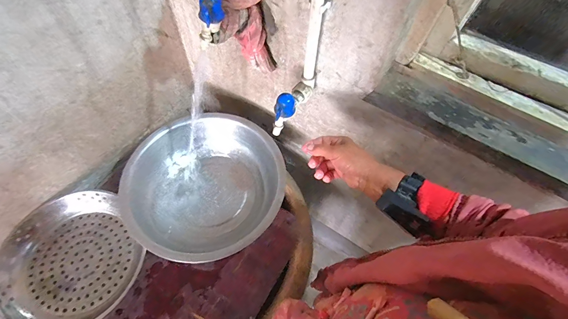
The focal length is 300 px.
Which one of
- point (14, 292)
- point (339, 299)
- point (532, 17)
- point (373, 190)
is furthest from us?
point (14, 292)

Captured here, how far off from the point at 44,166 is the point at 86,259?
23.4cm

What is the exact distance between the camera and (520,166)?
514mm

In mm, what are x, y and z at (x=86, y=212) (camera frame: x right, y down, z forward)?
(-494, 134, 750)

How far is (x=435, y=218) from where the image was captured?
0.403m

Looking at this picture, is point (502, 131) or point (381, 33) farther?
point (502, 131)

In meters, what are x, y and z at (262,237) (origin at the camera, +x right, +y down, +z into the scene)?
(-0.054, 0.194, 0.746)

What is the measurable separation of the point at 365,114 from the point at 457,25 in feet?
0.713

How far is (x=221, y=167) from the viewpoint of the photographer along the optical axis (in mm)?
818

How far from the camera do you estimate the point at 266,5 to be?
0.570m

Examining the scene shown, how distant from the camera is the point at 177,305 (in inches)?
26.01

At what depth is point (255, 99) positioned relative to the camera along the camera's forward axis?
839 mm

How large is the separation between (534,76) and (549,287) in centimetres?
47.0

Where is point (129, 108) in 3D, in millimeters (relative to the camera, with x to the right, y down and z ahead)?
(-406, -133, 784)

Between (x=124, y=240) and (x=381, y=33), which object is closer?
(x=381, y=33)

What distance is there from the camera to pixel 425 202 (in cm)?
41.6

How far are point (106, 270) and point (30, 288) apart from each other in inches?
6.04

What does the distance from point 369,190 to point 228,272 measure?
0.409 m

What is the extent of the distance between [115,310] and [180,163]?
368 mm

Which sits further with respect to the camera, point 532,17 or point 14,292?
point 14,292

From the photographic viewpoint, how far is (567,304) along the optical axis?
16.3cm

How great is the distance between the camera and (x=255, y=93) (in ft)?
2.699

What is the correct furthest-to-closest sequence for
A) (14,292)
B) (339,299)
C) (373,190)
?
(14,292) → (373,190) → (339,299)
